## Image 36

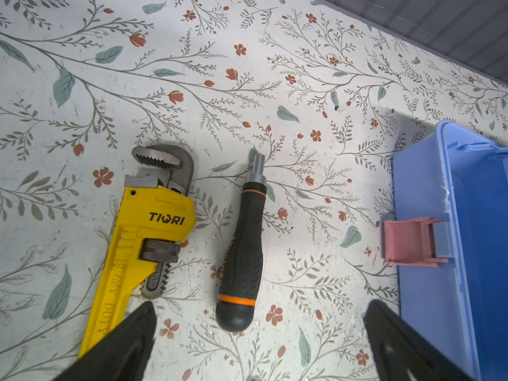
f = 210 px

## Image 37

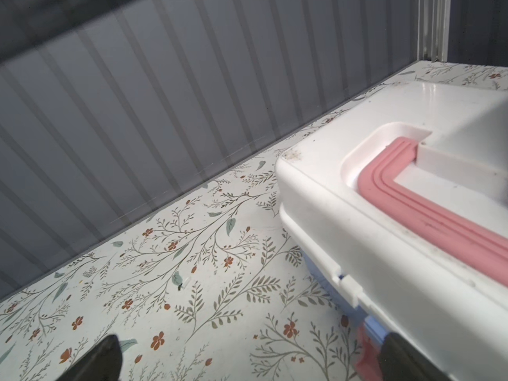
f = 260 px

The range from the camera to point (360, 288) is 14.6 centimeters.
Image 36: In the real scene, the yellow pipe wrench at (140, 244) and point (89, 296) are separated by 5.5 centimeters, point to point.
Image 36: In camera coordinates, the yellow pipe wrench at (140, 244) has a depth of 17.2 centimeters.
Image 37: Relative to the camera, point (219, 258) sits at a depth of 32.9 centimeters.
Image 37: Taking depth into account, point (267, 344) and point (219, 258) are 12.4 centimeters apart.
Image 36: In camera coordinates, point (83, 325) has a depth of 16.6 centimeters.
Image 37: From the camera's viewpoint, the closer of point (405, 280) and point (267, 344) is point (405, 280).
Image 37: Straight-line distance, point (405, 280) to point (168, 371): 23.2 centimeters.
